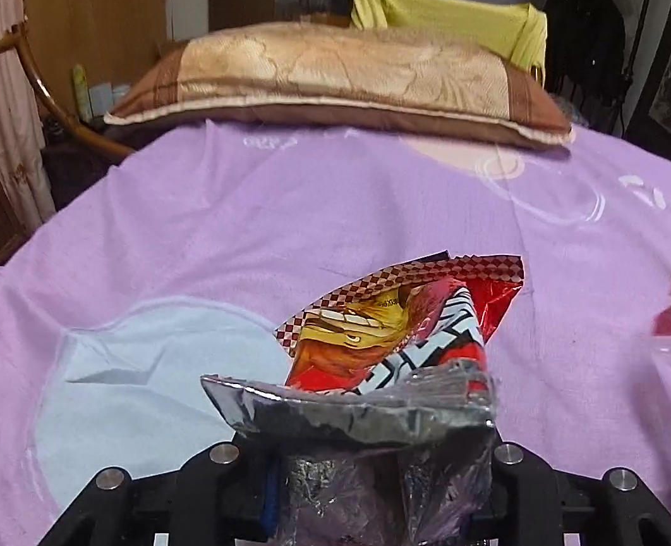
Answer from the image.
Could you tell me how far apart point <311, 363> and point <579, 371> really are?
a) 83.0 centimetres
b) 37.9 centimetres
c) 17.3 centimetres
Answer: c
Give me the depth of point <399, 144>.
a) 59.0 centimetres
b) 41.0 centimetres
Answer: b
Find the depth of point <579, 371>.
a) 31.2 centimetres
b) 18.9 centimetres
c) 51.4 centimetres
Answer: b
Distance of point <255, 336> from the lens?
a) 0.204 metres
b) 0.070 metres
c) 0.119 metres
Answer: a
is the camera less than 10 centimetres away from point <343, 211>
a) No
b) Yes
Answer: a
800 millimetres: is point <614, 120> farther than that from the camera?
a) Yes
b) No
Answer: a
